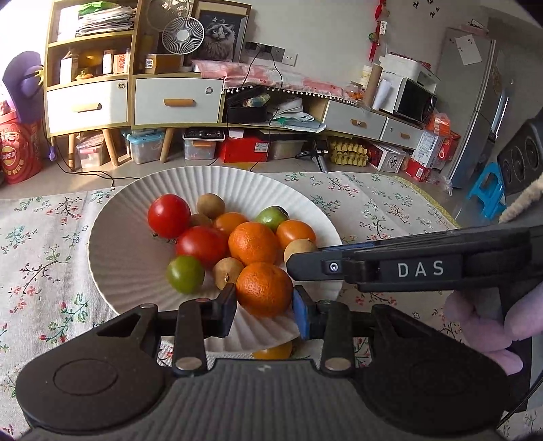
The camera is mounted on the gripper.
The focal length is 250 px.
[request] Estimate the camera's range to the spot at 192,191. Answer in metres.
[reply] 0.255 m
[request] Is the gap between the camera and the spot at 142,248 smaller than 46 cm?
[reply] yes
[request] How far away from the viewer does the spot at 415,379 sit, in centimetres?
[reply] 4.7 cm
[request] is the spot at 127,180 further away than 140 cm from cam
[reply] no
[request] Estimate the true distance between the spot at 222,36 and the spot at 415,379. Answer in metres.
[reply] 1.353 m
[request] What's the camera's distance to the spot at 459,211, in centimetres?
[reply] 147.5 cm
